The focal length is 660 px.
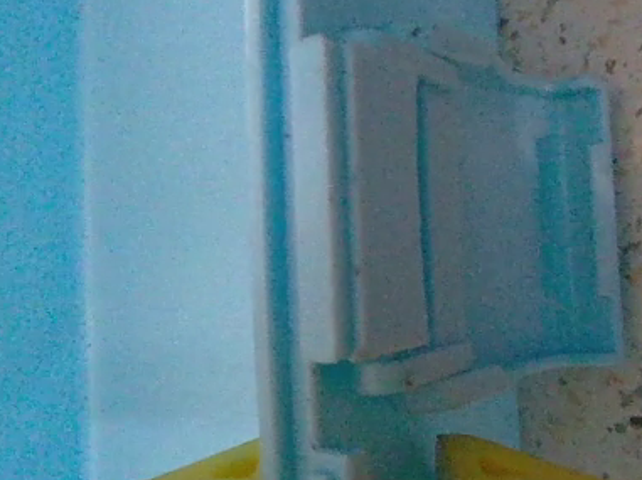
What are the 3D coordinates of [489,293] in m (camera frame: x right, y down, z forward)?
(0.024, 0.008, 0.091)

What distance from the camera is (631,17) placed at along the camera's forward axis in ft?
0.368

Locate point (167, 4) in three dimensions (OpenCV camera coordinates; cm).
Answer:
(-4.3, -6.7, 18.6)

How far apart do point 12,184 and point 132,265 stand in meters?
0.041

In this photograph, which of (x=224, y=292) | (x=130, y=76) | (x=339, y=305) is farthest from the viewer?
(x=130, y=76)

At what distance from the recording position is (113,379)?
0.200 meters

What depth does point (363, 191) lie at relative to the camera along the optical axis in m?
0.067

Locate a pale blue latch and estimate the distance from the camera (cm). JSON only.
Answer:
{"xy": [489, 236], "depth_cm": 9.2}

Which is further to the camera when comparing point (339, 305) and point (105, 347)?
point (105, 347)

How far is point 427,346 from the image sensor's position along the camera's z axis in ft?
0.249

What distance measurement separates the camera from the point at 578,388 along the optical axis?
118 mm

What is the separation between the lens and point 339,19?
0.073 metres

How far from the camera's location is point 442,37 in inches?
3.21

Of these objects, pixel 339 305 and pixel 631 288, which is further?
pixel 631 288

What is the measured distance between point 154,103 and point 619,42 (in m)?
0.126

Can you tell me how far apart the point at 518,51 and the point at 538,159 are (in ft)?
0.101

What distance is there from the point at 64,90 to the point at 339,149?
0.541ft

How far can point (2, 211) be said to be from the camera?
0.191 metres
